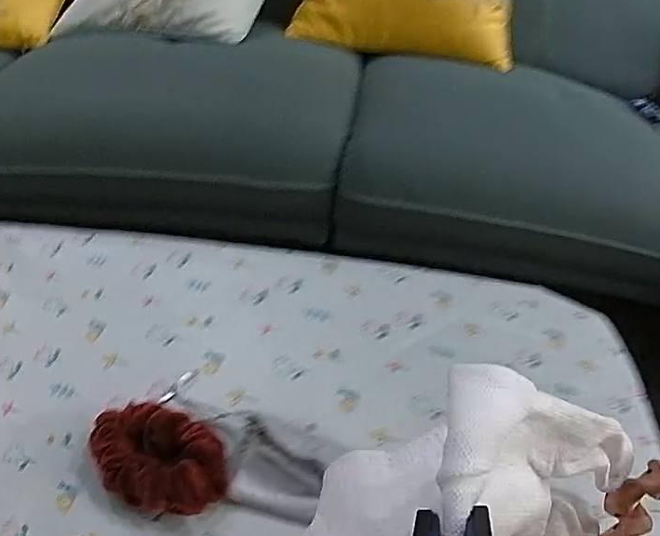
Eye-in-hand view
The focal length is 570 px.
Along the viewing axis, the spot at pixel (x=607, y=84) lies beyond the spot at pixel (x=400, y=243) by 29 cm.
The camera sees the spot at pixel (x=420, y=49) at a depth of 105 cm.
Between the spot at pixel (x=617, y=0) and the spot at pixel (x=420, y=49), the distance is 54 cm.
The spot at pixel (x=101, y=188) lies at a distance from the spot at pixel (x=101, y=504) of about 63 cm.
The distance from the spot at pixel (x=400, y=243) to the spot at pixel (x=607, y=84) is 71 cm.
Checking the spot at pixel (x=101, y=188) against the spot at pixel (x=604, y=113), the one with less depth is the spot at pixel (x=101, y=188).
From where the picture was taken, the spot at pixel (x=617, y=0) is about 114 cm away.
In camera coordinates, the spot at pixel (x=101, y=504) has a depth of 30 cm.
